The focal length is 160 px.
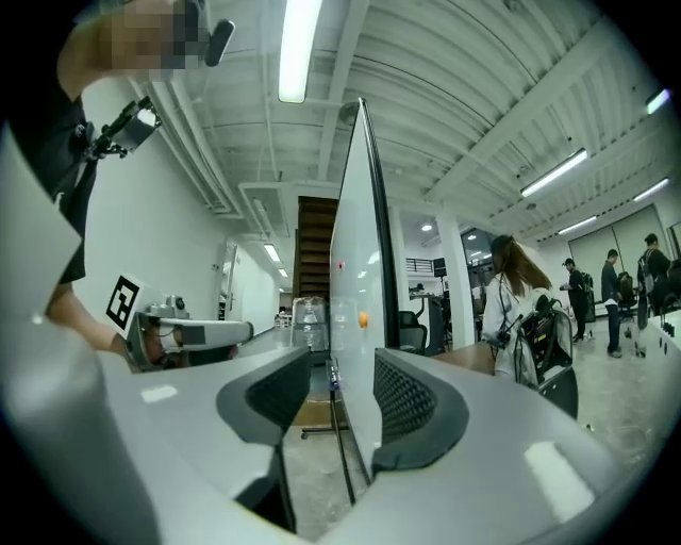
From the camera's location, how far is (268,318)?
429.5 cm

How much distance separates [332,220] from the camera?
2396mm

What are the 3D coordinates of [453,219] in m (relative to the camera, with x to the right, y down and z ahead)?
(1.739, -0.772, 2.147)

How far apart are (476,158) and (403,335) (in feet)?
6.783

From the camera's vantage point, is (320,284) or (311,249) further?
(320,284)

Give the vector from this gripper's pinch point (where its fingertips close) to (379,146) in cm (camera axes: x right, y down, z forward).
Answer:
(41.1, -139.1, 136.5)

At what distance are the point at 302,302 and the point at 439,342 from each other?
2.261 metres

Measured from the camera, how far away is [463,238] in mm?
4047

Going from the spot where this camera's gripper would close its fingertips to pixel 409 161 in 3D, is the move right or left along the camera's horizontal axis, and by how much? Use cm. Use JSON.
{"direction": "right", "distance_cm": 81.4}

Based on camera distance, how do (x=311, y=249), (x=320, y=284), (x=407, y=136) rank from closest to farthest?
(x=407, y=136)
(x=311, y=249)
(x=320, y=284)

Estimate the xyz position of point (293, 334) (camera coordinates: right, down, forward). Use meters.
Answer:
(-0.789, 1.056, 2.416)

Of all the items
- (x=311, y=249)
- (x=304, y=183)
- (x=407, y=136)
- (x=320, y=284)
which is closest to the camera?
(x=407, y=136)

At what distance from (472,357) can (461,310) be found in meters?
0.939

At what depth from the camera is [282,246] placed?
147.03 inches

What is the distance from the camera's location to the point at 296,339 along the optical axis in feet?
7.809

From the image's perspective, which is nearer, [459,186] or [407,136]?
[407,136]

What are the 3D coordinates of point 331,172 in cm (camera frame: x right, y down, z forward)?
(-13.5, -121.3, 183.8)

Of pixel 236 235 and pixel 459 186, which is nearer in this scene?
pixel 459 186

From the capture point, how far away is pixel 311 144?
145.4 cm

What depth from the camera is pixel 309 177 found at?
1.915m

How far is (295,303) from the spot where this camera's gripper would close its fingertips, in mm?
2657

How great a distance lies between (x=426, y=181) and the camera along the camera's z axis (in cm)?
194.0

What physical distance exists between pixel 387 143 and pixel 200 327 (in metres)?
2.019

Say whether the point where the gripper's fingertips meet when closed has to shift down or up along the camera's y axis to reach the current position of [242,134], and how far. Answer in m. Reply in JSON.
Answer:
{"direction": "up", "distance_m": 1.449}

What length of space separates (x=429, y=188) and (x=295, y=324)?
296.3 centimetres

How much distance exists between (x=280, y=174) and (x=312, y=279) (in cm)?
210.4

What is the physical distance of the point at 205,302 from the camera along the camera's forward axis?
195.7 centimetres
